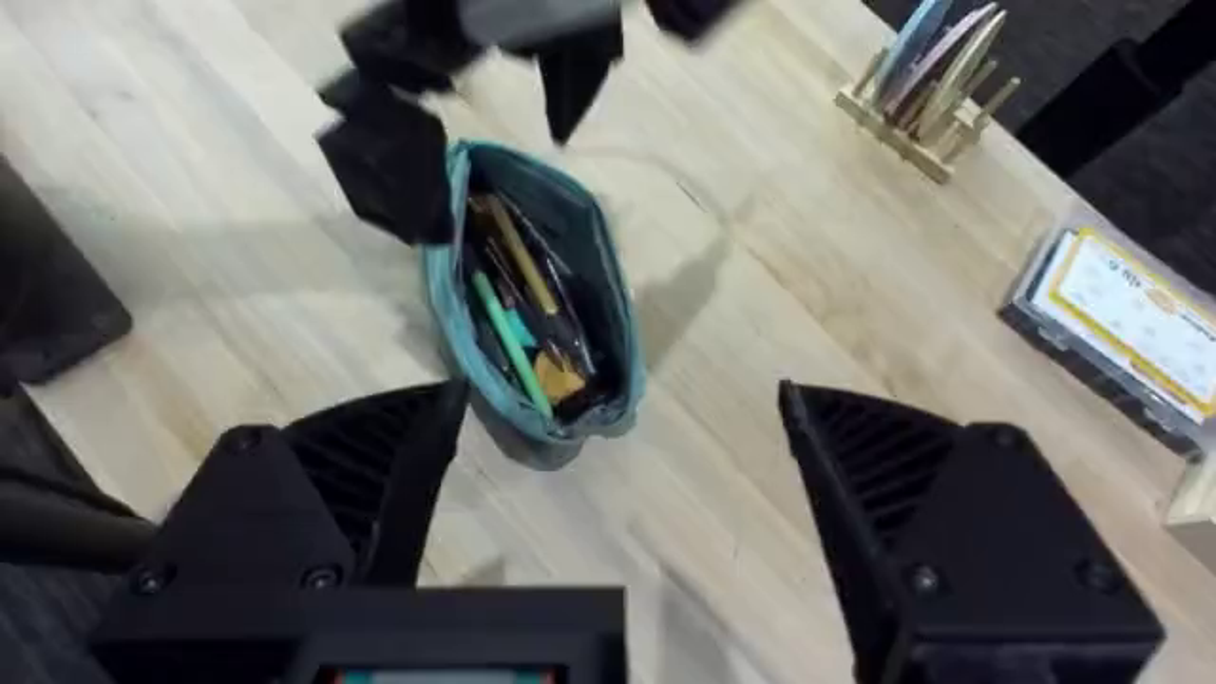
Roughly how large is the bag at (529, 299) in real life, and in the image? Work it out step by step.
Actual span ≈ 20.4 cm
Endpoints: (482, 142), (572, 443)
Span in the image = √((572 − 482)² + (443 − 142)²) = 314 px
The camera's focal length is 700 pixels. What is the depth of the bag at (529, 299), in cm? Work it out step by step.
Depth = focal length × actual span ÷ span in the image = 700 × 20.4 ÷ 314 = 45.5 cm
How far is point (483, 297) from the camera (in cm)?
47.4
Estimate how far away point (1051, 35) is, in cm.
214.0
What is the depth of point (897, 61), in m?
0.575
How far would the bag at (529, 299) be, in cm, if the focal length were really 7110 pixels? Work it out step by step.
Depth = focal length × actual span ÷ span in the image = 7110 × 20.4 ÷ 314 = 461.9 cm
